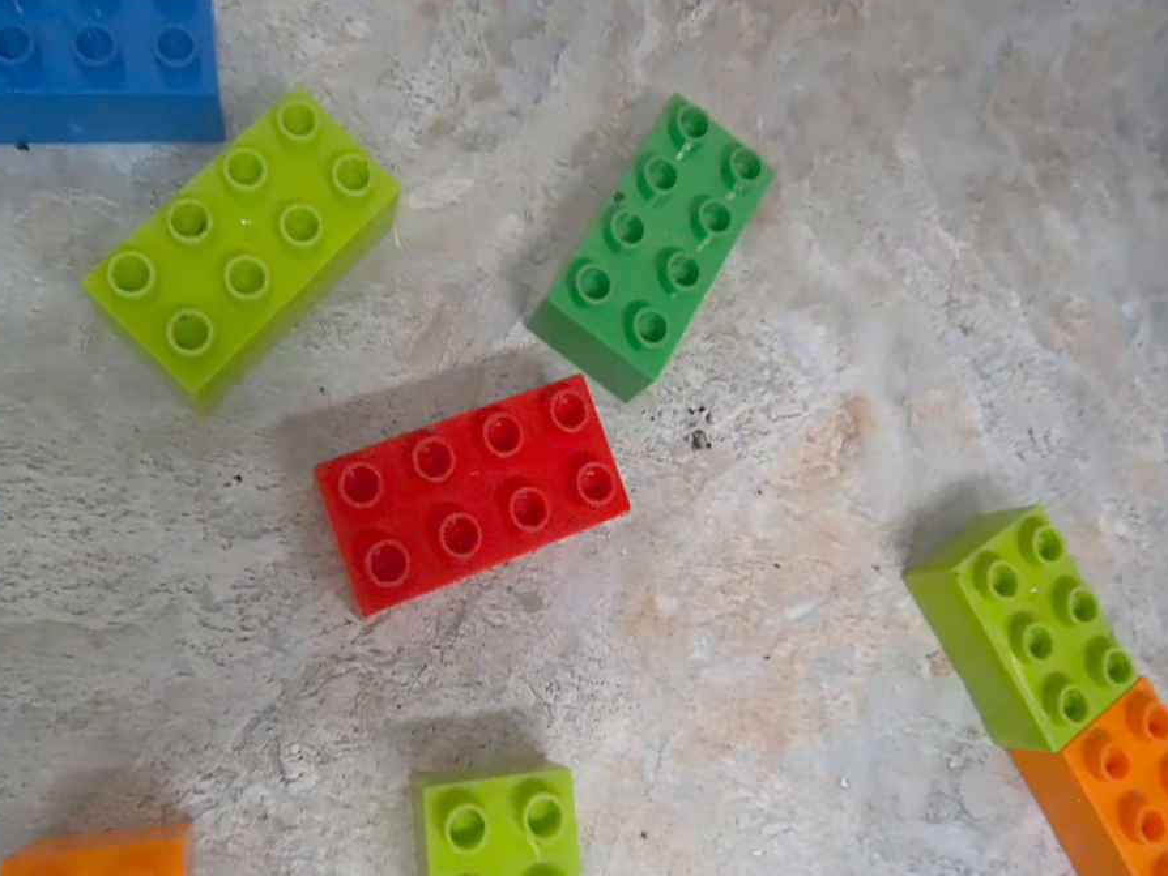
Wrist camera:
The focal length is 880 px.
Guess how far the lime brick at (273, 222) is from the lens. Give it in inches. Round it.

7 in

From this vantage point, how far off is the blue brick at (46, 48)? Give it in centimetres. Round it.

18 cm

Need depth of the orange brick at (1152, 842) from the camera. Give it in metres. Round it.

0.20 m

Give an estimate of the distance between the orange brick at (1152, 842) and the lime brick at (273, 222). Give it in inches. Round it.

9 in

